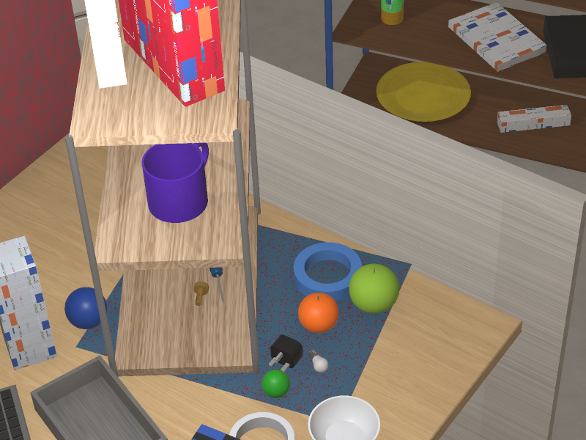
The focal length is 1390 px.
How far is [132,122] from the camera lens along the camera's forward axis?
1819 mm

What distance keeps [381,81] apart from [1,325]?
2.04m

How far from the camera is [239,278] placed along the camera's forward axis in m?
2.26

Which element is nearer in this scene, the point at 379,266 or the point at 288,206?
the point at 379,266

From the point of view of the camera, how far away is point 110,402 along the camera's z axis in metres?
2.10

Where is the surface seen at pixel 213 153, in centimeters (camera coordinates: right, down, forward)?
(-12.1, -10.1, 212.2)

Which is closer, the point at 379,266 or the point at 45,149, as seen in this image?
the point at 379,266

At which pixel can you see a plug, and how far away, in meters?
(286,352), 2.116 meters

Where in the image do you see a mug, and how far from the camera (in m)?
[176, 193], 1.976 m

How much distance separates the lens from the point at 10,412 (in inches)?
81.66

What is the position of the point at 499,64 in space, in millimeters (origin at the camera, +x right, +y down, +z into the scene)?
(529, -399, 3572)

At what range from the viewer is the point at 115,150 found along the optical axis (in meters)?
2.13

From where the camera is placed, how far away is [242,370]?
83.94 inches

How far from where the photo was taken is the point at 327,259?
229.9cm

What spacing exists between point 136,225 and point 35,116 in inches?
20.87

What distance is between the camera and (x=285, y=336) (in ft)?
7.01

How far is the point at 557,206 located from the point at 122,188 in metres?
0.69

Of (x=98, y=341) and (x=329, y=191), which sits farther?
(x=329, y=191)

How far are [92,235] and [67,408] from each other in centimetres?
37.1
